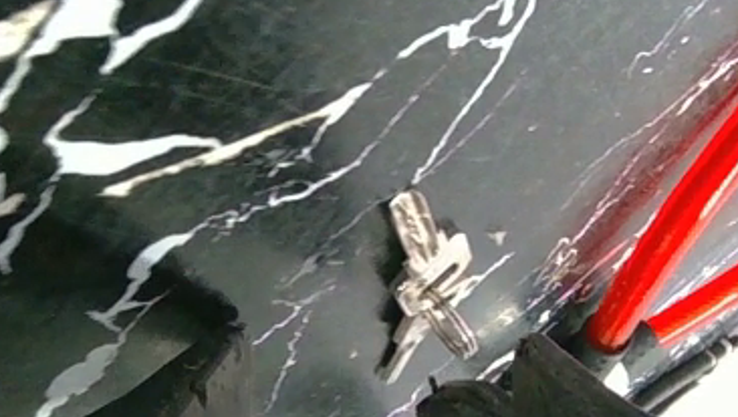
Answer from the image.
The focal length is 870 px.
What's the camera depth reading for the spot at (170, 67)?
9.3 cm
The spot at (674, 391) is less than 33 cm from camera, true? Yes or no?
no
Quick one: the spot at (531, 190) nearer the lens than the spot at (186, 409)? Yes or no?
no
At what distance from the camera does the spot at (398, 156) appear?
13.6 cm
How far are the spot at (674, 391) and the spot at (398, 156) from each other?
50.1 cm
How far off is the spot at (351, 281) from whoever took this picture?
16.1 cm
